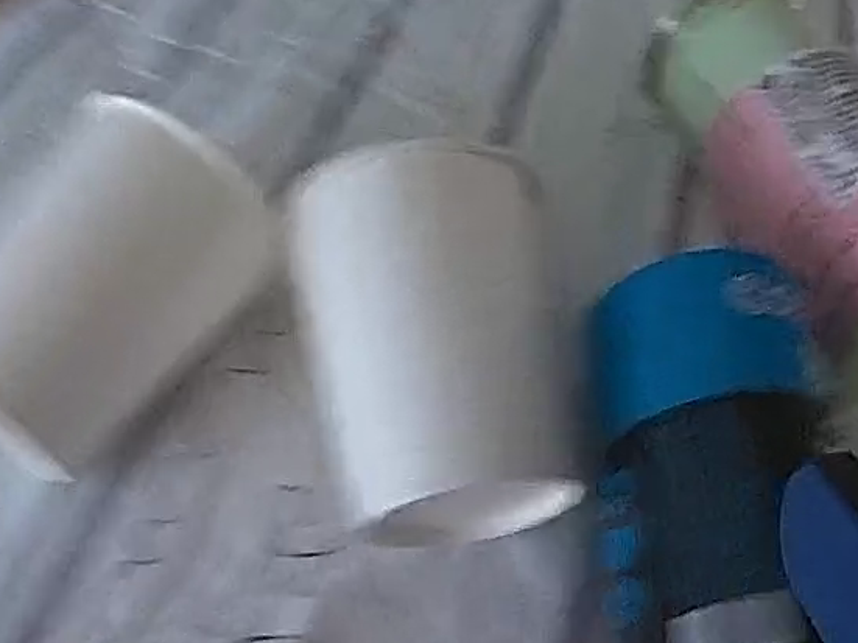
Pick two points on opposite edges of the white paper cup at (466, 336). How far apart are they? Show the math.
Real size ≈ 6.1 cm
Edge pixels: (308, 361), (556, 323)
Size in the image = √((556 − 308)² + (361 − 323)²) = 251 px
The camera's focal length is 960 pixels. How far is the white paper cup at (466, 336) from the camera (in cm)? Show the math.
Depth = focal length × real size / size in the image = 960 × 6.1 / 251 = 23.3 cm
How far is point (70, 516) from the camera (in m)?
0.24
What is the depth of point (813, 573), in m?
0.10
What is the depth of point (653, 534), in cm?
19.3
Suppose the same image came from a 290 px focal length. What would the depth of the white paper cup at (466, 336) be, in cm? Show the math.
Depth = focal length × real size / size in the image = 290 × 6.1 / 251 = 7.0 cm
